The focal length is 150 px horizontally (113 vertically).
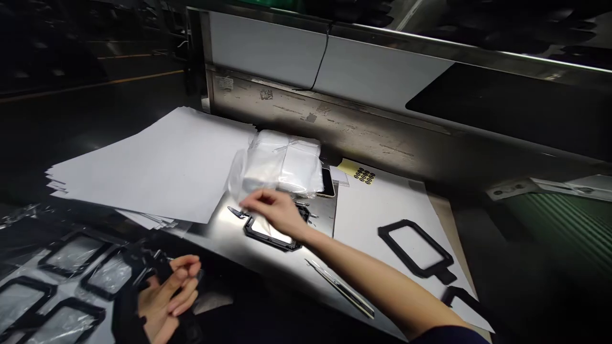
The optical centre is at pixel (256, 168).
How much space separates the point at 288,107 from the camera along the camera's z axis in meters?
0.525

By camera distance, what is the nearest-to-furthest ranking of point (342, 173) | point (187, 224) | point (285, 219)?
point (285, 219)
point (187, 224)
point (342, 173)

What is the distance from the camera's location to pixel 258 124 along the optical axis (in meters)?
0.639

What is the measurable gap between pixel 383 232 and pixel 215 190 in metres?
0.467

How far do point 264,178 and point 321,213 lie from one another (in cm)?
20.8

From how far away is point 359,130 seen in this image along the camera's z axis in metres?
0.502

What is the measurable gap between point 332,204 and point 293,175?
174mm

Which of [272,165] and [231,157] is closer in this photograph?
[272,165]

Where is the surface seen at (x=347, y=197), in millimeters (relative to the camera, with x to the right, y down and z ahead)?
(289, 120, 479)

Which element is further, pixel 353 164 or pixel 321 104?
pixel 353 164

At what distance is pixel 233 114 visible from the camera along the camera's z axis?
2.099 ft

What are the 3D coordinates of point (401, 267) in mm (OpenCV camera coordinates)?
(342, 310, 354)

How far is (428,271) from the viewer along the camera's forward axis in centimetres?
35.3

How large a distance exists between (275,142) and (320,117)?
0.190 metres

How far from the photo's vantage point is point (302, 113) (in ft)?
1.725

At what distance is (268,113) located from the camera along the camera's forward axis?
1.903 ft

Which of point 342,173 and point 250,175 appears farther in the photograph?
point 342,173

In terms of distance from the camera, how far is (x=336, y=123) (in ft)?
1.678

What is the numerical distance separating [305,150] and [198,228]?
0.419m

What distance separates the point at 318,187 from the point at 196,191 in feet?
1.065

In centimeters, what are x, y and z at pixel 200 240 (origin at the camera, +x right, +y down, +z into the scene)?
(-12.5, 21.4, 34.0)

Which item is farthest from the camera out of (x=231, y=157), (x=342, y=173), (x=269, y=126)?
(x=269, y=126)

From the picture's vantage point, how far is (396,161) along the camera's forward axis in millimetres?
545
